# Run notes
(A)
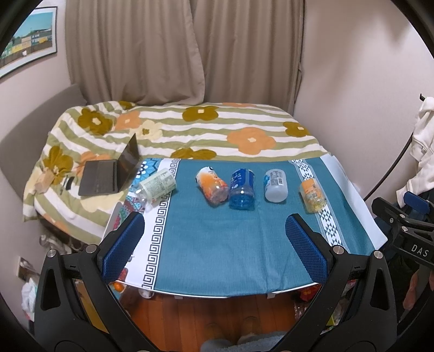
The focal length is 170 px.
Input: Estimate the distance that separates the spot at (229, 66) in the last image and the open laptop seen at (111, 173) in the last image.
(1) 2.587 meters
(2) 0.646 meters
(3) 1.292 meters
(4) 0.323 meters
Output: (3)
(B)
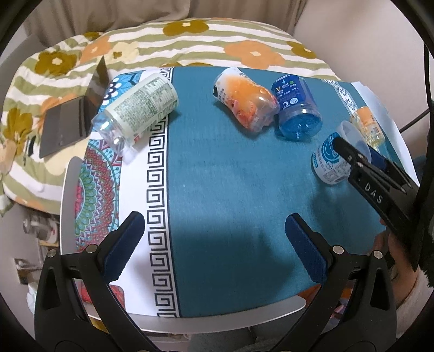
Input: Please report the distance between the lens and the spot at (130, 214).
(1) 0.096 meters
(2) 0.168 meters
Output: (1)
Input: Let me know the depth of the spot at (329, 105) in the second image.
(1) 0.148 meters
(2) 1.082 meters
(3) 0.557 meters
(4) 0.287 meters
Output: (4)
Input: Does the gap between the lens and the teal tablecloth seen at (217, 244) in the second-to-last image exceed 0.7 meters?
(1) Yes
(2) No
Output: (2)
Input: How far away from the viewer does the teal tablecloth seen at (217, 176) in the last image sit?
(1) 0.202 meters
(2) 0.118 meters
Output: (1)
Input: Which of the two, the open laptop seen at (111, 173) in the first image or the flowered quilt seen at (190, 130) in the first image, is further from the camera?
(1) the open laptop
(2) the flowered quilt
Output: (2)
